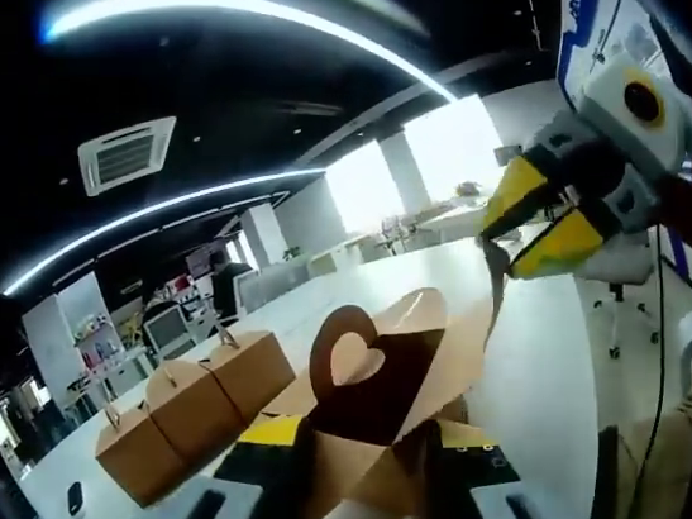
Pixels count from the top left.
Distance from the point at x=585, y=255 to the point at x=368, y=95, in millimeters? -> The straight-line distance between the point at x=368, y=95 and the point at x=585, y=255 is 4082 mm.
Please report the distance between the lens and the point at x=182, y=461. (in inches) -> Seen from the camera, the point at x=182, y=461 lies at a depth of 7.9 in.
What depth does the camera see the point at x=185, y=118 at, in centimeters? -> From the viewpoint of this photo, the point at x=185, y=118 is 203.7 cm away.
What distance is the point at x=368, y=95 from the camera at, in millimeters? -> Seen from the camera, the point at x=368, y=95 lies at a depth of 3371 mm.
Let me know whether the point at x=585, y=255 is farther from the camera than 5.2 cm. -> yes
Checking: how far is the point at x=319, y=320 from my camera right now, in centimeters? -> The point at x=319, y=320 is at a depth of 61.3 cm.
